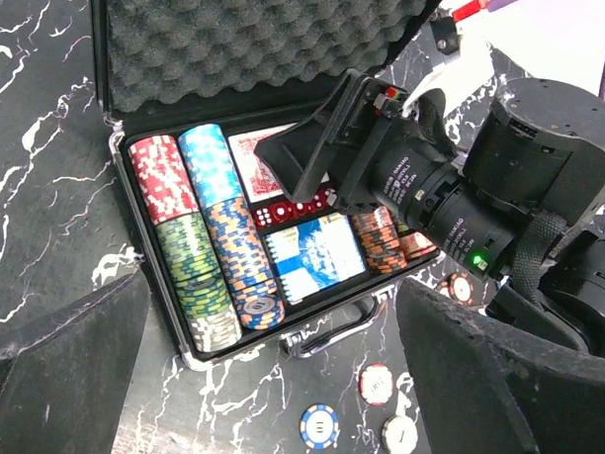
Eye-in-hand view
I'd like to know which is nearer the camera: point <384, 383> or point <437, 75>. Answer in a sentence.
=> Between point <437, 75> and point <384, 383>, the nearer to the camera turns out to be point <437, 75>.
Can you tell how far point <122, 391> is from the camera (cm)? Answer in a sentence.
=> Point <122, 391> is at a depth of 12 cm.
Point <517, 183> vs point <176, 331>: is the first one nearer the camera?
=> Yes
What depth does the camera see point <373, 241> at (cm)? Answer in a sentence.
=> The range from the camera to point <373, 241> is 43 cm.
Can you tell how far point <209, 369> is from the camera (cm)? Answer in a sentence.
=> From where the picture was taken, point <209, 369> is about 37 cm away.
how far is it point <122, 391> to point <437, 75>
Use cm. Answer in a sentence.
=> Taking depth into account, point <122, 391> and point <437, 75> are 26 cm apart.
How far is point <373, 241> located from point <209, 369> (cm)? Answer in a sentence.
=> Point <373, 241> and point <209, 369> sit about 20 cm from each other.
